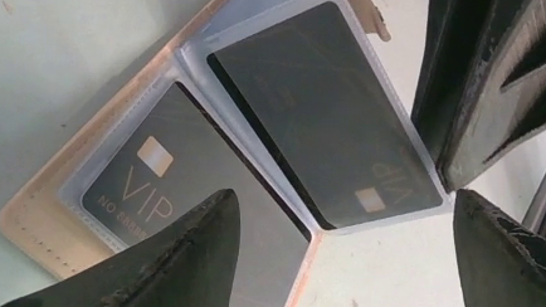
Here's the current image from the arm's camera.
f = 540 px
To grab the black credit card at column 298, row 78, do I steer left or right? Reply in plain English.
Answer: Aligning the TCP with the black credit card at column 298, row 78 requires a shift to the left.
What's the approach-axis offset to the black credit card at column 298, row 78 from the fingertips? (in cm) Reply in plain English.
Answer: The fingertips would come level with the black credit card at column 298, row 78 after a forward move of 4.0 centimeters.
